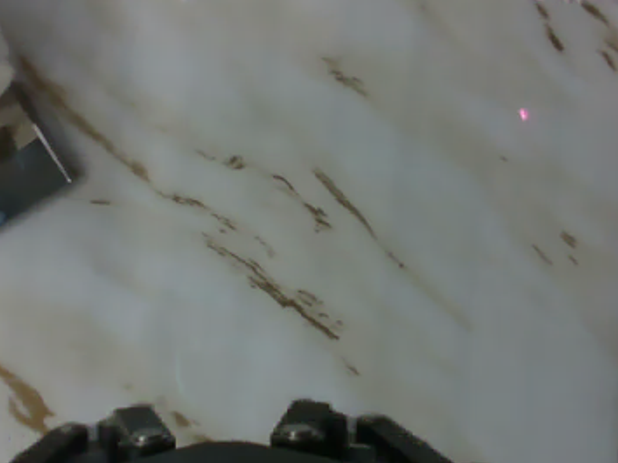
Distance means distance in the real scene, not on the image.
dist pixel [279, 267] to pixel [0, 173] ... 158 mm
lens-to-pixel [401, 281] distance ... 435 mm
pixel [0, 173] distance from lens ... 407 mm
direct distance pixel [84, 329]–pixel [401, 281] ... 174 mm
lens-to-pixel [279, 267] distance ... 429 mm
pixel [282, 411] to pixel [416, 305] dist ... 92 mm
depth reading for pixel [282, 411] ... 429 mm
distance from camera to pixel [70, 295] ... 418 mm
